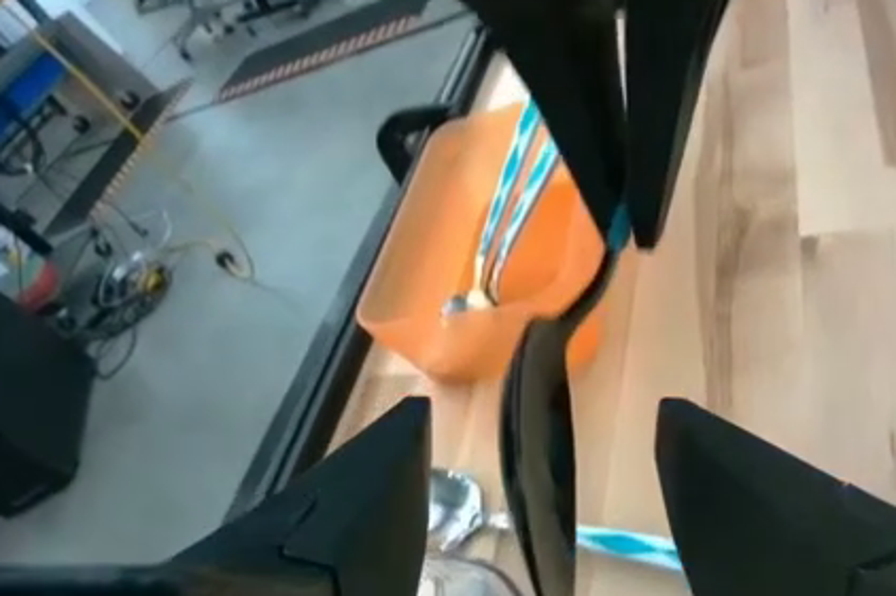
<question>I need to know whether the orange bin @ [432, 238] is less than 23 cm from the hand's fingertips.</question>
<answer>No.</answer>
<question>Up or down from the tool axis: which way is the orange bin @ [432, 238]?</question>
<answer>Down.</answer>
